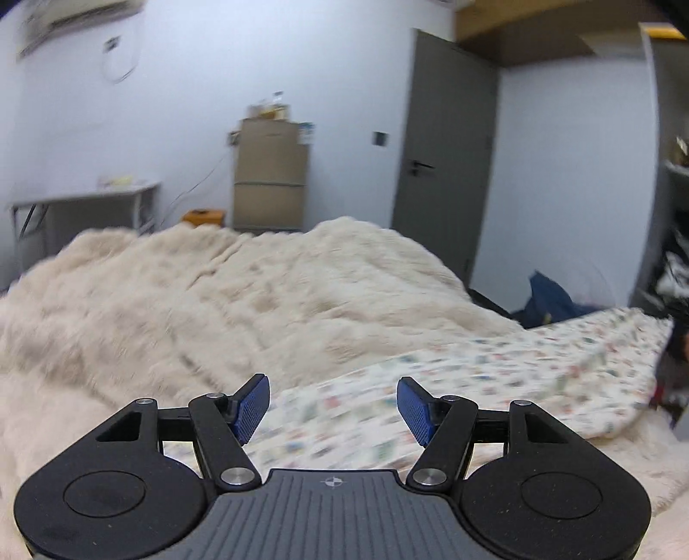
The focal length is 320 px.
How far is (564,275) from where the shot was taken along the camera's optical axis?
1702 mm

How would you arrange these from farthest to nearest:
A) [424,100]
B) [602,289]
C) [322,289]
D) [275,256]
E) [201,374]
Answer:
[424,100], [602,289], [275,256], [322,289], [201,374]

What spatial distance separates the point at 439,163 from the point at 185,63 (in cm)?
193.5

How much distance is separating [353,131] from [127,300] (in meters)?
1.931

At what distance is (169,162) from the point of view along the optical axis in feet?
5.734

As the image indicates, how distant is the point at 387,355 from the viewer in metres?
0.451

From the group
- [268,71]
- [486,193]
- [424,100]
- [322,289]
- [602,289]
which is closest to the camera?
[322,289]

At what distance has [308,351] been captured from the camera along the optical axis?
1.611 feet

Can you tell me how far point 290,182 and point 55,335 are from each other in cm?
145.6

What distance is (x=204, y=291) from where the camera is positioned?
2.546 feet

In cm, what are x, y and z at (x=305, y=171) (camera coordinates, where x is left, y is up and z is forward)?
(14.7, 73.1, 163.3)

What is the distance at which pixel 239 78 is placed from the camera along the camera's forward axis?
5.379ft

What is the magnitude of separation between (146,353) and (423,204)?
7.245 ft

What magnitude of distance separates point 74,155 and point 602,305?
3485mm

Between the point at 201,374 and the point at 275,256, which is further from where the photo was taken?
the point at 275,256

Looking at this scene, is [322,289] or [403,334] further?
[322,289]

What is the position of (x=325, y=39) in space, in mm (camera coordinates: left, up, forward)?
(52, 1810, 1636)

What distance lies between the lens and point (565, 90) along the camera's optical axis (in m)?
1.418

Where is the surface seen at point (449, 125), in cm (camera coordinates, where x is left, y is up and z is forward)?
(-87.6, 137.7, 205.3)

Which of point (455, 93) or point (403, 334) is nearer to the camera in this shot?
point (403, 334)

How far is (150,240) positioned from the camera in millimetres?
943

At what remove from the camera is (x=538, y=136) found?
175.8 cm

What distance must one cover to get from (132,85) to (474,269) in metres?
2.994
